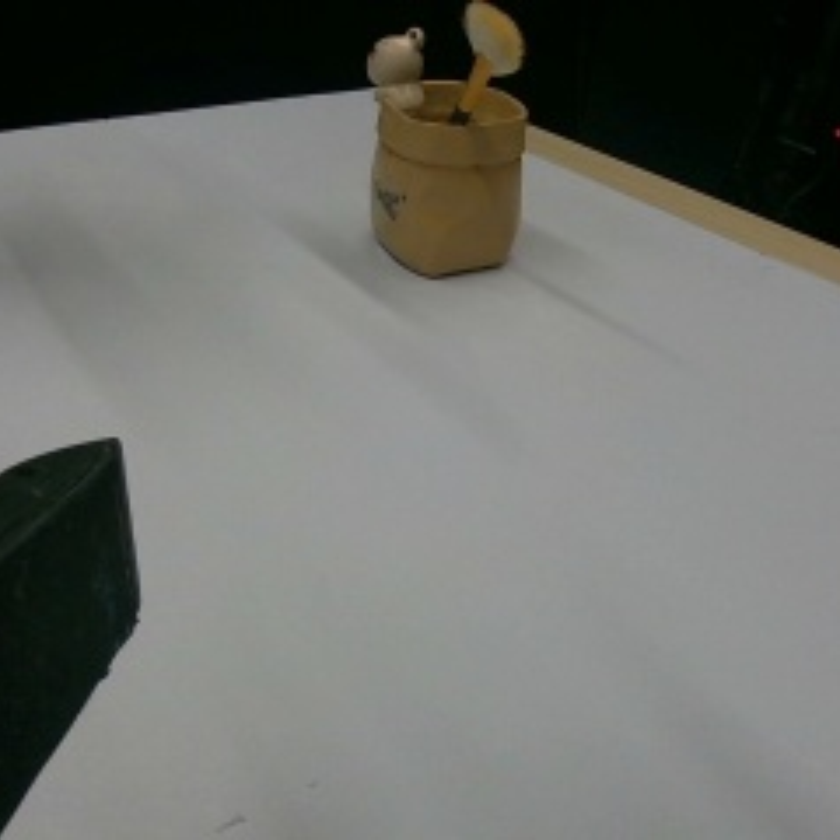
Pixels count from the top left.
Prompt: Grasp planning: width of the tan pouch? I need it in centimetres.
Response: 7.3

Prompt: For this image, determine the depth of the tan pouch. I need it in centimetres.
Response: 35.0

